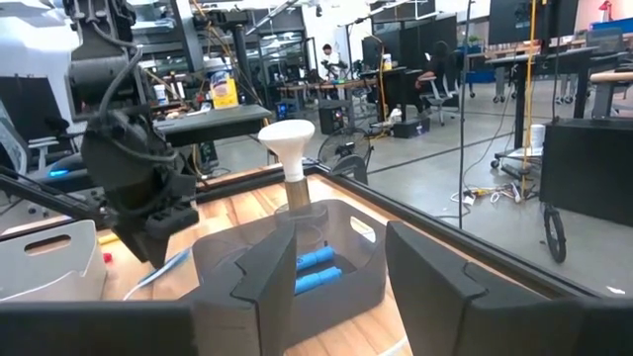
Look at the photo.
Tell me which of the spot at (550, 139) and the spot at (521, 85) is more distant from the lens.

spot at (521, 85)

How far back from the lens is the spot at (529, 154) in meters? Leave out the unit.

2.51

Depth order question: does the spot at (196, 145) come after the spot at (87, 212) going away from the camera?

yes

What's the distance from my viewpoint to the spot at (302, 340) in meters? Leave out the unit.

0.31

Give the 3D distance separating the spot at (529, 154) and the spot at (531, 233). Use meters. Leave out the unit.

0.87

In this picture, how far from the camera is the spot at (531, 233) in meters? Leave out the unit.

1.93

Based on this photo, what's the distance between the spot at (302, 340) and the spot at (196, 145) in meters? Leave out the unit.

0.85

